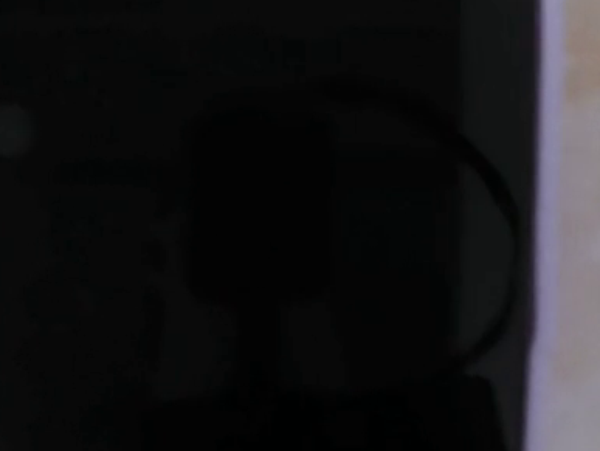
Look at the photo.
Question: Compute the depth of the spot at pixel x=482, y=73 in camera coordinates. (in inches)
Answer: 4.2 inches

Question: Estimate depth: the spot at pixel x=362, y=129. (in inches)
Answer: 4.1 inches

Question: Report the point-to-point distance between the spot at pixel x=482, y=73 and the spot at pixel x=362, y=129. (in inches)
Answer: 0.7 inches

